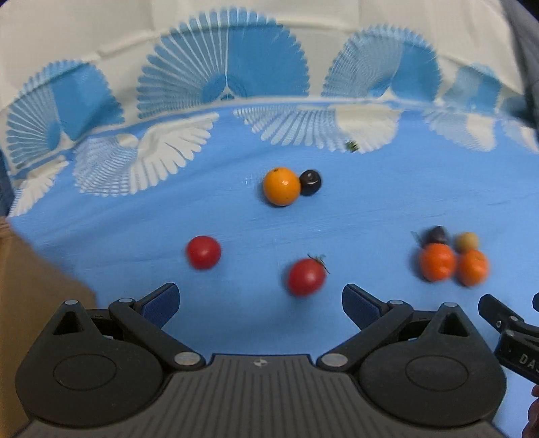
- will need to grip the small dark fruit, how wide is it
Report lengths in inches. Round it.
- 1 inch
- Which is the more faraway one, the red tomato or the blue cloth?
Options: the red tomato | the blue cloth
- the blue cloth
